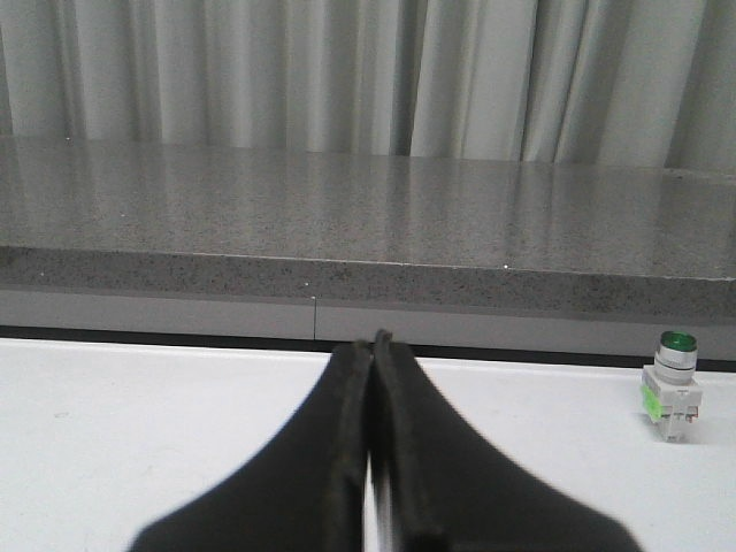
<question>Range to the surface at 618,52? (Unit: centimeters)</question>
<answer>About 110.3 centimeters</answer>
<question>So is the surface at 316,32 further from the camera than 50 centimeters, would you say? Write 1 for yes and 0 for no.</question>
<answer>1</answer>
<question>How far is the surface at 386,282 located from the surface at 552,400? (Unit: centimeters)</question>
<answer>About 17.7 centimeters</answer>
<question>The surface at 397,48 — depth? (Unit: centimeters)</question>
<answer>About 106.4 centimeters</answer>
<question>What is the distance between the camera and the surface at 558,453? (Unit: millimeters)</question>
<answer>About 423 millimeters</answer>
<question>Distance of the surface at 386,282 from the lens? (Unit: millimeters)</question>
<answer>About 525 millimeters</answer>
